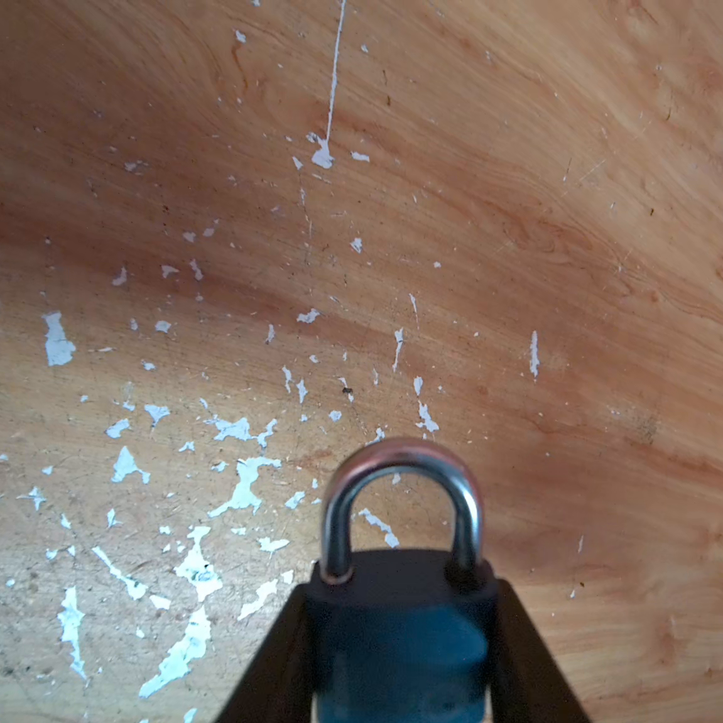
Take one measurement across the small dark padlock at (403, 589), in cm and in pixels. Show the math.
Actual size ≈ 3.7 cm
Edges: (311, 579), (496, 599)
Size in the image = √((496 − 311)² + (599 − 579)²) = 186 px
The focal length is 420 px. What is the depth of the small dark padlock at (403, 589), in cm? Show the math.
Distance = focal length × actual size / size in the image = 420 × 3.7 / 186 = 8.4 cm
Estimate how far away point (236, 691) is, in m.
0.064
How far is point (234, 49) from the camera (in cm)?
19.5
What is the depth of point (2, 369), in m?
0.162
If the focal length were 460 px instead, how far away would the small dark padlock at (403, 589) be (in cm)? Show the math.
Distance = focal length × actual size / size in the image = 460 × 3.7 / 186 = 9.2 cm
